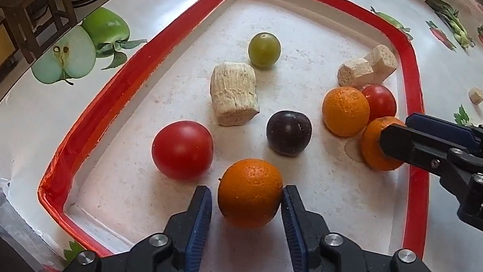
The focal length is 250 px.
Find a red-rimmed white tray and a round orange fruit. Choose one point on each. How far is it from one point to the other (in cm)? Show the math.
Red-rimmed white tray: pixel (104, 106), depth ≈ 12.8 cm
Round orange fruit: pixel (250, 193), depth ≈ 10.7 cm
Difference in the image plane ≈ 9.3 cm
Depth difference = 12.8 - 10.7 = 2.1 cm
Total distance = sqrt(difference in the image plane^2 + depth difference^2) = sqrt(9.3^2 + 2.1^2) = 9.5 cm
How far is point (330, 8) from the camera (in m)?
0.251
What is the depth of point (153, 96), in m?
0.164
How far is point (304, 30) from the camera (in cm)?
23.3
